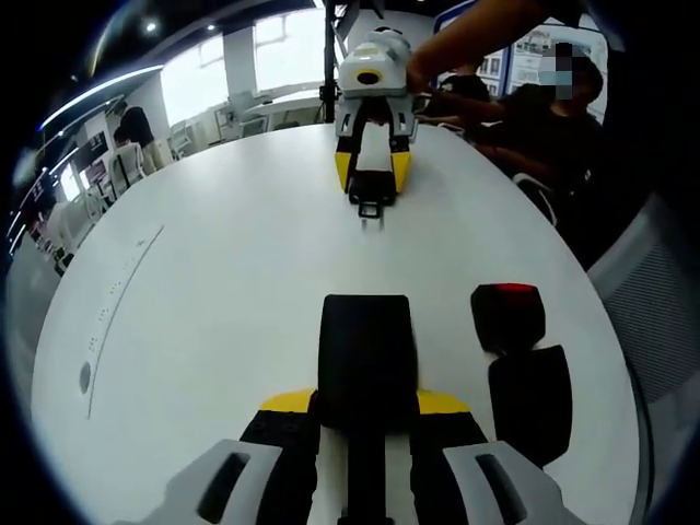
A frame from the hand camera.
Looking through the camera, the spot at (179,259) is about 0.202 metres away.
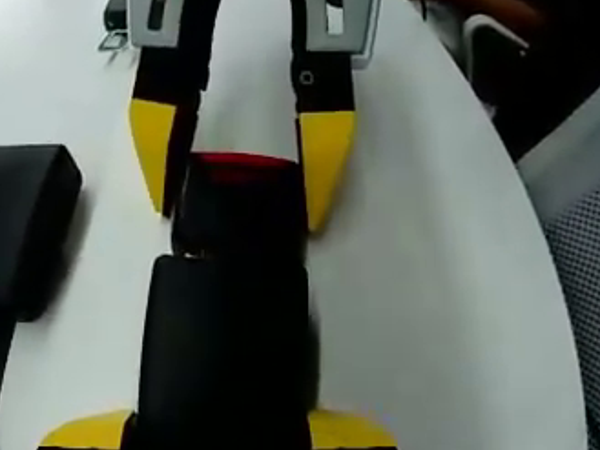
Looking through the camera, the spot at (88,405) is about 0.111 metres away.
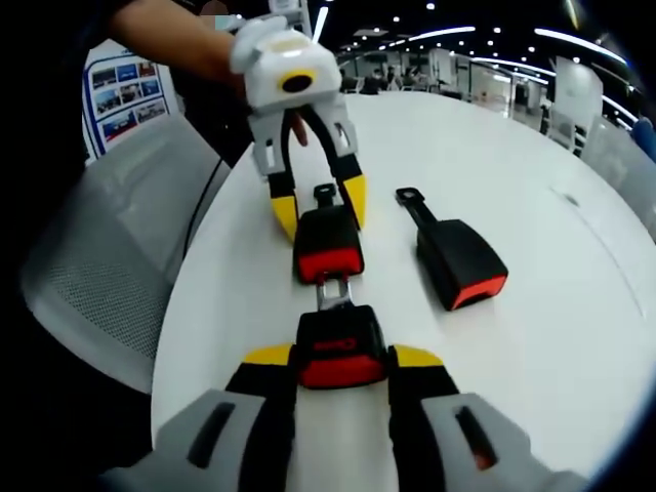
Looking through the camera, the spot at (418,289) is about 0.151 metres away.
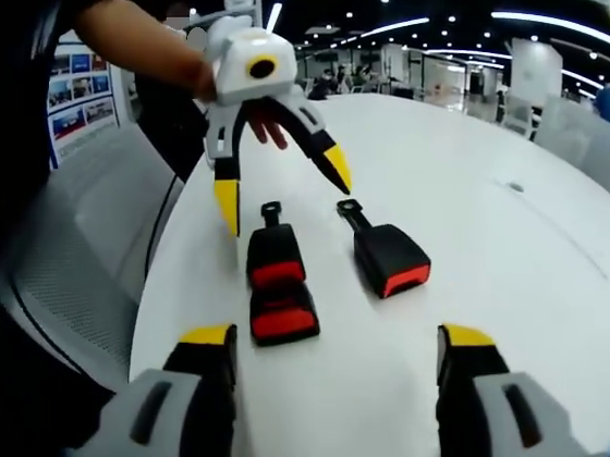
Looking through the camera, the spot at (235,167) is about 0.192 metres away.
